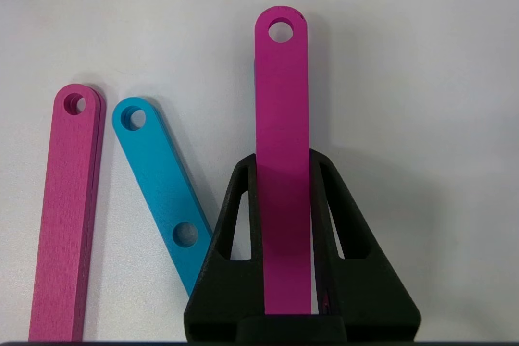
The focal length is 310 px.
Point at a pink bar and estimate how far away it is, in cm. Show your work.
Location: (68, 216)
Endpoints: (42, 211), (94, 216)
Span in the image = √((94 - 42)² + (216 - 211)²) = 52 px
Actual span ≈ 2.0 cm
Distance = focal length · actual span / span in the image = 310 · 2.0 / 52 = 11.9 cm
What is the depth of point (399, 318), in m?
0.07
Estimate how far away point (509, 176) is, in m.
0.12
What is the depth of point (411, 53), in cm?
12.7
